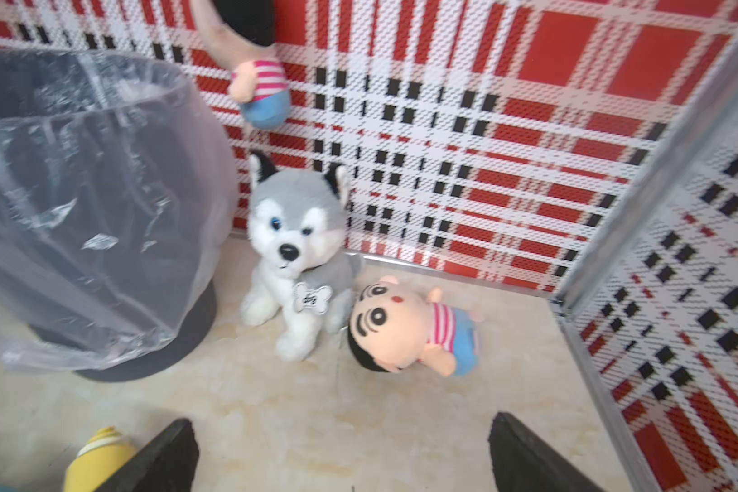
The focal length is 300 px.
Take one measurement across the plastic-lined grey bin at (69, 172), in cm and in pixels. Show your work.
Real span ≈ 30.4 cm
Edges: (69, 52), (69, 368)
Span in pixels = 368 − 52 = 316 px
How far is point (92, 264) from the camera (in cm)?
22.3
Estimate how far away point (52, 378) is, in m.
0.365
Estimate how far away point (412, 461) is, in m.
0.342
